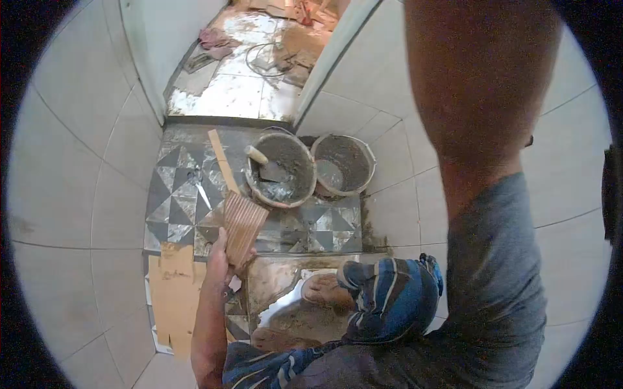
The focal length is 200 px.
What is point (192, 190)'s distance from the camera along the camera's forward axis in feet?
2.53

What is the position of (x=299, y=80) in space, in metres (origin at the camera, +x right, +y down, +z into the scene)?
(-0.078, -0.640, 0.981)

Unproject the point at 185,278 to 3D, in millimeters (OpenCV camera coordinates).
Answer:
(-531, 345, 651)

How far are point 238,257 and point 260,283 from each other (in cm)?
19.9

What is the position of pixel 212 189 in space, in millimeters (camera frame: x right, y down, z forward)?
(-448, -27, 800)

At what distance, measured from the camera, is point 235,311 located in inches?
27.75

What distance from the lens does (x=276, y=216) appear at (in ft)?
2.89

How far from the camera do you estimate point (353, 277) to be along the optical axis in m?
0.36

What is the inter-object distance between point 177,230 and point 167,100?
66.4cm

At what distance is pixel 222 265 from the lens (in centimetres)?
37.8

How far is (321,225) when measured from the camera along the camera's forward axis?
94.7cm

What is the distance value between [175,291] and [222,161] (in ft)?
2.03

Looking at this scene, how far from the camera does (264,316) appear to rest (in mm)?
538

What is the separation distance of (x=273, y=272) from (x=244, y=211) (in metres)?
0.27

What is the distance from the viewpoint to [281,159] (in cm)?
87.1

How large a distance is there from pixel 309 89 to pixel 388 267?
2.129 ft

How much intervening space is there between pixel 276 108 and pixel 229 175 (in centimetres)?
41.3

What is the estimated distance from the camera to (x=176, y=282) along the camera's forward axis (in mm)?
621
